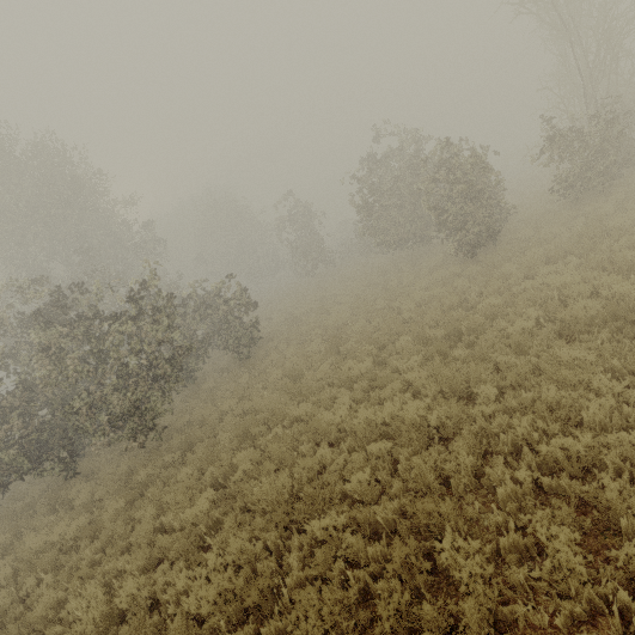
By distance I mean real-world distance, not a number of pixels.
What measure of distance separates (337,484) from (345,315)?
11015mm

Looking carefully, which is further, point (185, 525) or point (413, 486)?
point (185, 525)

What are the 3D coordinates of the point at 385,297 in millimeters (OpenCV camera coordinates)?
(3015, -869, 17307)

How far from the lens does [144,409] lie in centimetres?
1167

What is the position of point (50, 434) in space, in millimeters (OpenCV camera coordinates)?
(-9459, 4165, 12969)

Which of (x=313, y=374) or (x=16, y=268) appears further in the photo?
(x=16, y=268)

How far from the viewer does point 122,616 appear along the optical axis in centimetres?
621

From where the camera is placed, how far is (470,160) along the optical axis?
579 inches

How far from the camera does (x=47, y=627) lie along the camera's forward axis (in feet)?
21.5

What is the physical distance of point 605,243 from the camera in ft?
37.6

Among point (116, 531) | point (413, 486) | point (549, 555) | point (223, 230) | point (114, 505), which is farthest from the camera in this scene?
point (223, 230)

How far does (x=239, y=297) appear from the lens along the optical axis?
55.7 feet

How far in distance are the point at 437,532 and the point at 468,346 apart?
6041mm

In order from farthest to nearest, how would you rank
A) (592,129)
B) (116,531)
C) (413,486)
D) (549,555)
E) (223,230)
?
(223,230) > (592,129) > (116,531) > (413,486) > (549,555)

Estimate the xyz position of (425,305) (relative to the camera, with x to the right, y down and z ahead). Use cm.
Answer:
(354, -37, 1286)

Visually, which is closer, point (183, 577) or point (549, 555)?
point (549, 555)

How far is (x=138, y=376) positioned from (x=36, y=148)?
684 inches

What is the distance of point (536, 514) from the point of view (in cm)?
482

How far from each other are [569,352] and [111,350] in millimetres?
11397

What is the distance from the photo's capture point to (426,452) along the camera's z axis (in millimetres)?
6268

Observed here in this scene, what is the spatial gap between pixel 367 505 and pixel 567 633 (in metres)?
2.79

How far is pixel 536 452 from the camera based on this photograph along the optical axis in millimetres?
5819
